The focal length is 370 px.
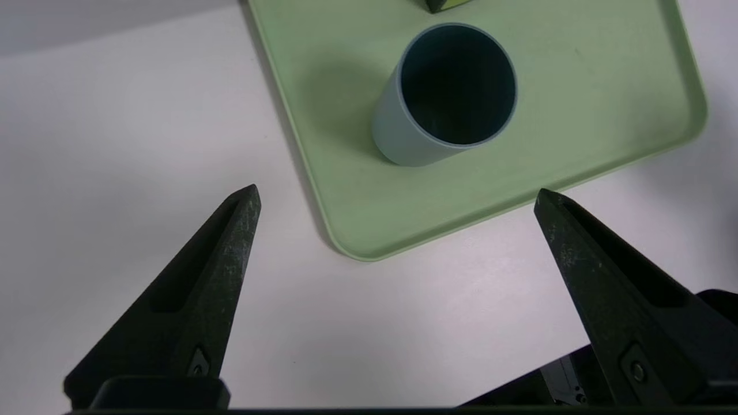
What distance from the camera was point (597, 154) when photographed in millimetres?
339

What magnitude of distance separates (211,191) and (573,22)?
1.154 feet

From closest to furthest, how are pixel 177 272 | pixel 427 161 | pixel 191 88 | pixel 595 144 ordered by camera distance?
pixel 177 272, pixel 427 161, pixel 191 88, pixel 595 144

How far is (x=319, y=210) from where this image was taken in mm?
294

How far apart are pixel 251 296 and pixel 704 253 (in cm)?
42.4

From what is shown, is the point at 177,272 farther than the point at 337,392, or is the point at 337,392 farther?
the point at 337,392

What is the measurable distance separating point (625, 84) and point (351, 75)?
26.0 cm

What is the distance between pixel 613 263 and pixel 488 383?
0.27 metres

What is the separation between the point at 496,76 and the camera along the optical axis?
22.3cm

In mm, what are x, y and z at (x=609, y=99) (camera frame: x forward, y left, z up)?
(343, -225, 103)

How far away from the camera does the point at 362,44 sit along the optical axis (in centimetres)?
30.2

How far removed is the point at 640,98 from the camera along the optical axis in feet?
1.15

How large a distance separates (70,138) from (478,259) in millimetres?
325

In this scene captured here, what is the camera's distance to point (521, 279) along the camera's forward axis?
0.32m

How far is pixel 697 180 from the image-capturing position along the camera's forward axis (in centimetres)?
36.0

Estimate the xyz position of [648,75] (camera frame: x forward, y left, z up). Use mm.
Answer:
(352, -269, 129)

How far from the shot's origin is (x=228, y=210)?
0.351 feet

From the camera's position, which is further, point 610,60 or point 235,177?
point 610,60

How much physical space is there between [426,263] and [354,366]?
0.331ft

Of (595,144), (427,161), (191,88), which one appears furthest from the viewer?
(595,144)

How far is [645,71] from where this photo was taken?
352 mm

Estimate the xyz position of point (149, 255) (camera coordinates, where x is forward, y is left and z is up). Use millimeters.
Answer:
(270, 160, -33)

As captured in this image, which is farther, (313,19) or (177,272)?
(313,19)
